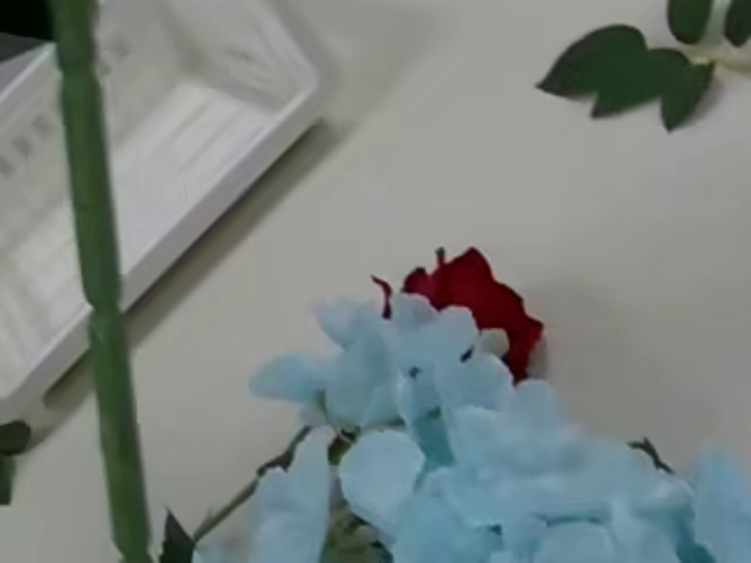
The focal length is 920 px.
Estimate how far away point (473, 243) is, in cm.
53.2
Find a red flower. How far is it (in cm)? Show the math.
Pixel: (470, 280)
Edge pixels: (435, 267), (536, 345)
Span in pixels = √((536 - 435)² + (345 - 267)²) = 128 px
Real span ≈ 6.3 cm
Distance from the camera = focal length × real span / span in pixels = 920 × 6.3 / 128 = 45.3 cm
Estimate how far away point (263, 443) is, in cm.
52.9
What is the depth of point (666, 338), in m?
0.422
